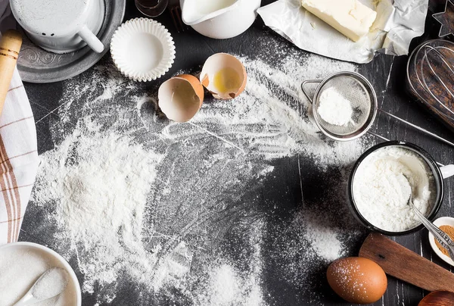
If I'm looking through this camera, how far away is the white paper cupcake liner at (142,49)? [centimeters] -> Close to 69.0 centimeters.
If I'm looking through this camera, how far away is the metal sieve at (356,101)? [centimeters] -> Close to 68.9 centimeters.
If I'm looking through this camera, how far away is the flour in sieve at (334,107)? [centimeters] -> Close to 68.3 centimeters.
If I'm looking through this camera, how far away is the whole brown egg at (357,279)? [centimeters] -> Close to 65.0 centimeters.
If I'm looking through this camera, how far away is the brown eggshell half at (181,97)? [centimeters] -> Close to 68.8 centimeters.
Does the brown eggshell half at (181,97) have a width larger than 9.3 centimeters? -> no
